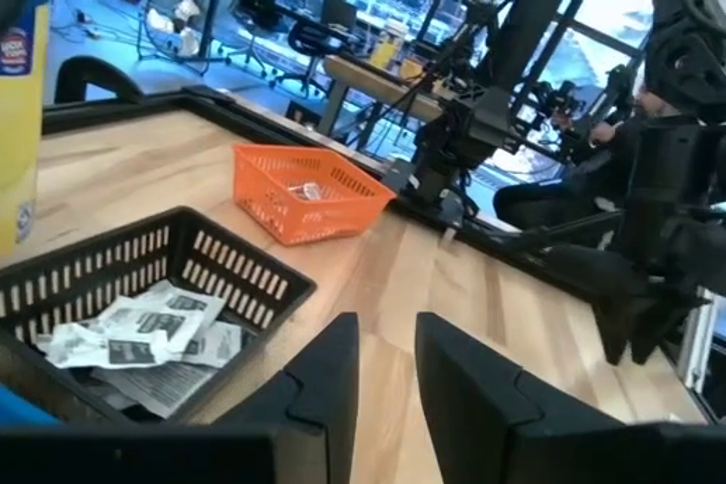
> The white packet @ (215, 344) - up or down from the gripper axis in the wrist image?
Go down.
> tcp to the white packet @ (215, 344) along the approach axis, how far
Roughly 16 centimeters.
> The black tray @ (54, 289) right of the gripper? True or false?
false
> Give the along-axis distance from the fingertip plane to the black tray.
12 centimeters or so.
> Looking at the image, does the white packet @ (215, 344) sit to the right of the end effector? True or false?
false
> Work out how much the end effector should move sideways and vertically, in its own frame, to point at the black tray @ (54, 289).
Shift 17 centimeters left and 4 centimeters down.
